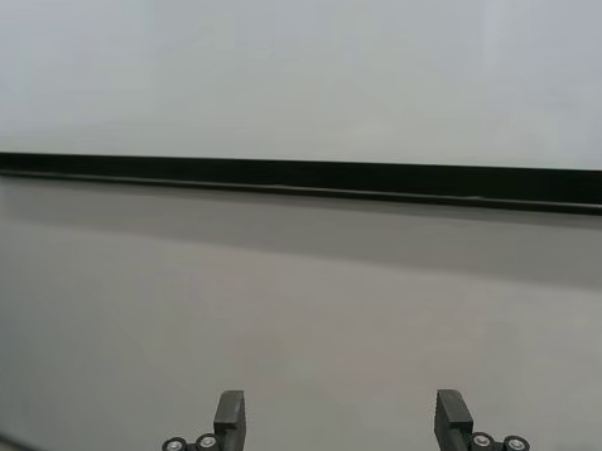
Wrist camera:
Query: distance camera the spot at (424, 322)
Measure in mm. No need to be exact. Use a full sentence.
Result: The distance between the lens and the spot at (424, 322) is 820 mm.
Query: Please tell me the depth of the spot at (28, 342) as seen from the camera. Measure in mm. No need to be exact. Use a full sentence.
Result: From where the picture was taken, the spot at (28, 342) is about 1397 mm away.
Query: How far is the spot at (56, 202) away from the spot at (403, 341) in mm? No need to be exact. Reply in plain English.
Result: Straight-line distance, the spot at (56, 202) to the spot at (403, 341): 840 mm.
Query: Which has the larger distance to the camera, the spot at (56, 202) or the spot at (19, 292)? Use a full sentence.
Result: Between the spot at (56, 202) and the spot at (19, 292), the object deeper in the scene is the spot at (19, 292).
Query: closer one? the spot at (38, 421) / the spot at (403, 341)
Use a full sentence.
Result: Looking at the spot at (38, 421) and the spot at (403, 341), what sits nearer the lens is the spot at (403, 341).
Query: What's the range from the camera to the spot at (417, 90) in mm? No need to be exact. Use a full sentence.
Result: The distance from the camera to the spot at (417, 90) is 717 mm.
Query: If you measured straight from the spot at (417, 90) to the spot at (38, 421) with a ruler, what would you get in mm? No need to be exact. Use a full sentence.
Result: Between the spot at (417, 90) and the spot at (38, 421), the distance is 1507 mm.
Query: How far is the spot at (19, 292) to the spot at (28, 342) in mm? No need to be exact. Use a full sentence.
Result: Going straight from the spot at (19, 292) to the spot at (28, 342) covers 166 mm.
